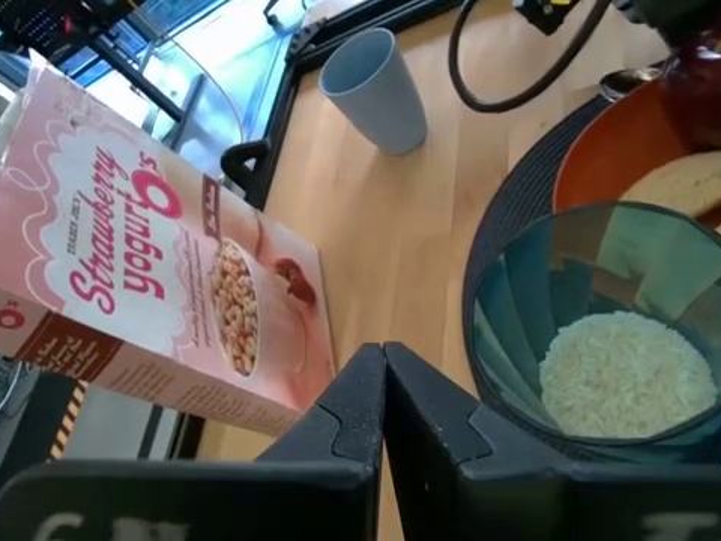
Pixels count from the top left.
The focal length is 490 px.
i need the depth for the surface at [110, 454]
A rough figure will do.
Estimated at 187 centimeters.
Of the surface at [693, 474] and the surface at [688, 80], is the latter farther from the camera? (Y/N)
Y.
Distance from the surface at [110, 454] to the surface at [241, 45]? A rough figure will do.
That's roughly 247 centimeters.
